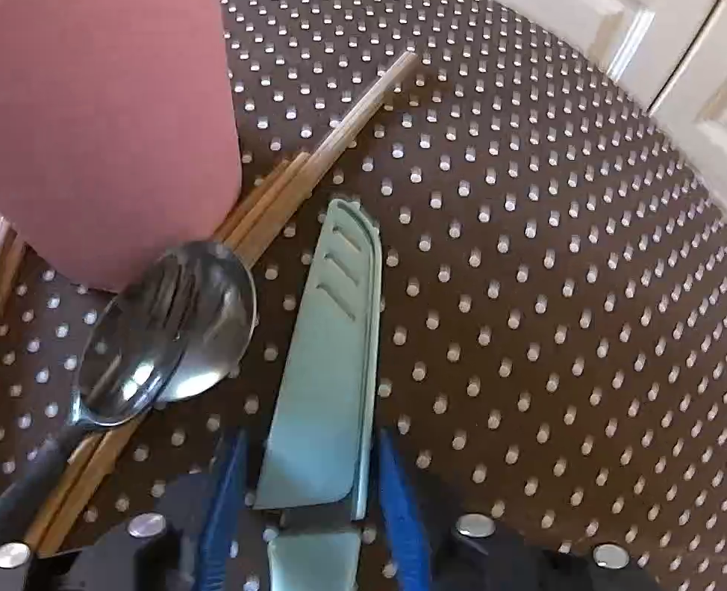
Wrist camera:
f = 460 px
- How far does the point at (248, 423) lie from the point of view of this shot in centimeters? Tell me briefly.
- Around 13.0 cm.
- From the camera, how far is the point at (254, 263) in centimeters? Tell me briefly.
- 15.0 cm.
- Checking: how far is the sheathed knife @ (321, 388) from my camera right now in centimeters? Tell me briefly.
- Roughly 13.1 cm.
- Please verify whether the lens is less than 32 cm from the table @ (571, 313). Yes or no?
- yes
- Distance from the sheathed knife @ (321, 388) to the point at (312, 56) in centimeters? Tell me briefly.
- approx 15.3 cm
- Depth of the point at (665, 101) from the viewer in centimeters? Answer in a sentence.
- The depth is 42.5 cm.
